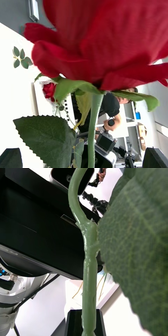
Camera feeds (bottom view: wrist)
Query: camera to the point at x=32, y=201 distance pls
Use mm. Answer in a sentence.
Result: Looking through the camera, the point at x=32, y=201 is about 108 mm away.
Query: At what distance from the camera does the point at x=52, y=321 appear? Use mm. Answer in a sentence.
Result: Looking through the camera, the point at x=52, y=321 is about 2556 mm away.
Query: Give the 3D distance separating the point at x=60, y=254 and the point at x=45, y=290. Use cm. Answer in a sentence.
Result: The segment joining the point at x=60, y=254 and the point at x=45, y=290 has a length of 246.9 cm.
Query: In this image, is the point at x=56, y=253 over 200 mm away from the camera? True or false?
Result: false
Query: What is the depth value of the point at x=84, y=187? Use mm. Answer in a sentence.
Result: The range from the camera to the point at x=84, y=187 is 160 mm.
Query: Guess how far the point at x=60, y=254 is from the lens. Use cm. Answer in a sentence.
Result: In camera coordinates, the point at x=60, y=254 has a depth of 11.0 cm.
